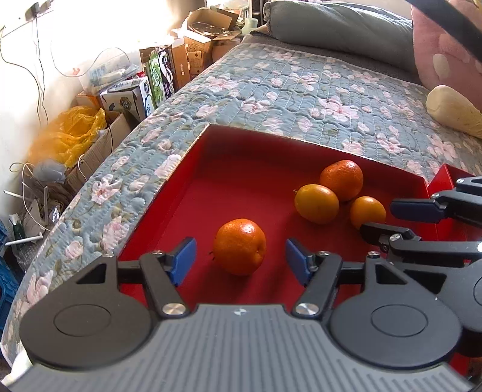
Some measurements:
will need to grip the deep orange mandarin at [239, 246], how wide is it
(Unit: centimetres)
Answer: It's about 3.6 cm across.
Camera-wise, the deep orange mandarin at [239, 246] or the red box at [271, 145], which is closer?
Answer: That would be the deep orange mandarin.
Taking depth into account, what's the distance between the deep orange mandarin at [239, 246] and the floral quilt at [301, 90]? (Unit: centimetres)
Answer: Looks like 30.8 cm.
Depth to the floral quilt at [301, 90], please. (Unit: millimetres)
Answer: The camera is 347 mm from the floral quilt at [301, 90].
